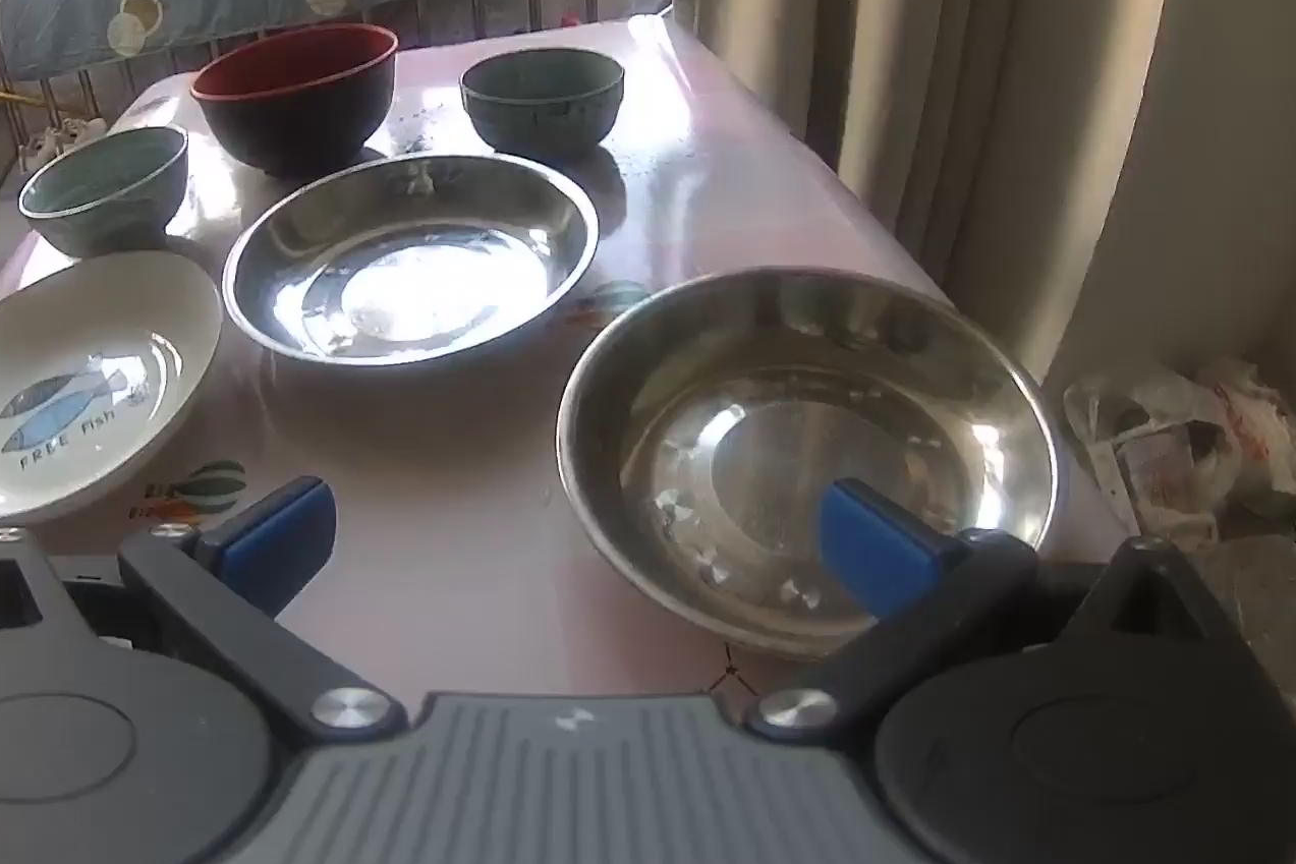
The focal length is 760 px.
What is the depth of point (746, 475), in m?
0.28
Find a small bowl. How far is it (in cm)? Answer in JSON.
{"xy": [560, 107], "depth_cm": 46.0}
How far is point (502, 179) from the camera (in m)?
0.44
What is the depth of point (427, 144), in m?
0.57
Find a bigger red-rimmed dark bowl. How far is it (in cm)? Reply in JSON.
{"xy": [294, 102], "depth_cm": 44.9}
